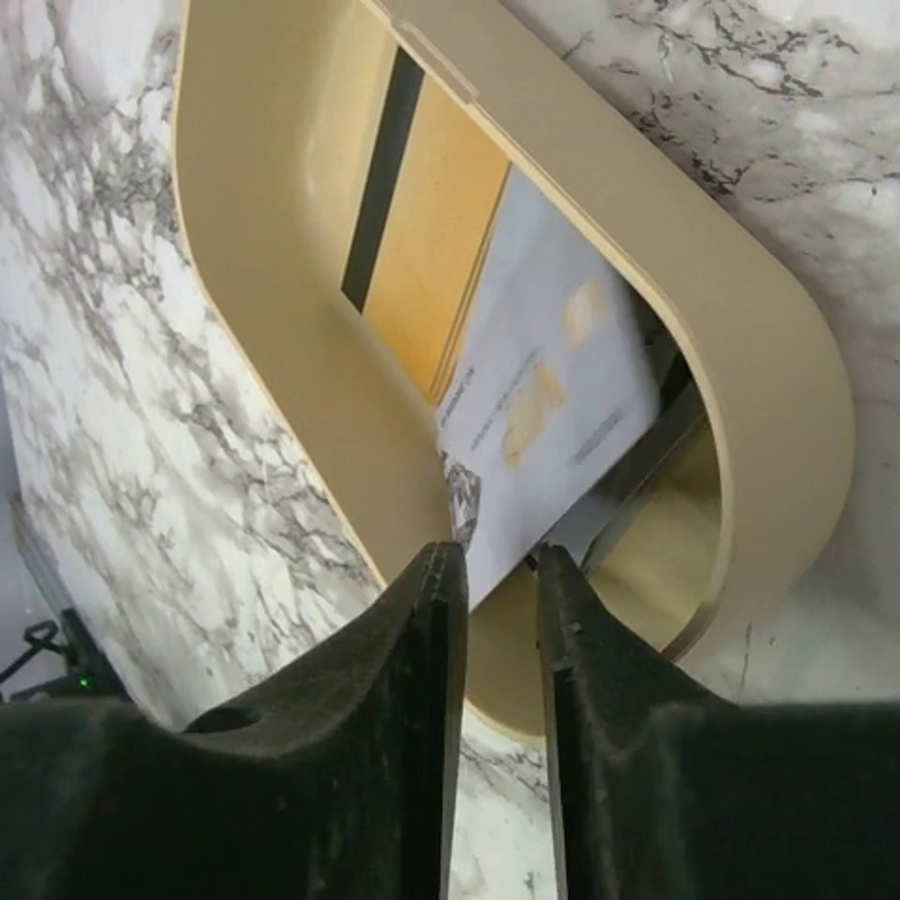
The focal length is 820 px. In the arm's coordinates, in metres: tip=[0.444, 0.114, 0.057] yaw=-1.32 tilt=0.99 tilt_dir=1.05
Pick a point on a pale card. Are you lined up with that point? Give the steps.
Pale card: pixel (557, 405)
Where the gripper would land, going straight down: (618, 518)
Gap right in the picture ≈ -0.006 m
Gap up in the picture ≈ 0.025 m
Picture right, in the arm's axes = (cos(yaw), sin(yaw)) = (cos(-1.32), sin(-1.32)) = (0.248, -0.969)
Picture up, in the arm's axes = (-sin(yaw), cos(yaw)) = (0.969, 0.248)
Move = gap right * picture right + gap up * picture up = -0.006 * (0.248, -0.969) + 0.025 * (0.969, 0.248) = (0.023, 0.012) m
Target = tip + move = (0.444, 0.114) + (0.023, 0.012) = (0.467, 0.126) m
Distance to move = sqrt(0.023^2 + 0.012^2) = 0.026 m
Lined up (within 0.02 m)? 0.026 >= 0.02, so no
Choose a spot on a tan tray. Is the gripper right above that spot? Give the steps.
Tan tray: pixel (752, 359)
Where the gripper would land, going straight down: (618, 518)
Gap right in the picture ≈ 0.043 m
Gap up in the picture ≈ 0.040 m
Picture right, in the arm's axes = (cos(yaw), sin(yaw)) = (cos(-1.32), sin(-1.32)) = (0.248, -0.969)
Picture up, in the arm's axes = (-sin(yaw), cos(yaw)) = (0.969, 0.248)
Move = gap right * picture right + gap up * picture up = 0.043 * (0.248, -0.969) + 0.040 * (0.969, 0.248) = (0.049, -0.032) m
Target = tip + move = (0.444, 0.114) + (0.049, -0.032) = (0.493, 0.082) m
Distance to move = sqrt(0.049^2 + (-0.032)^2) = 0.059 m
Lined up (within 0.02 m)? 0.059 >= 0.02, so no
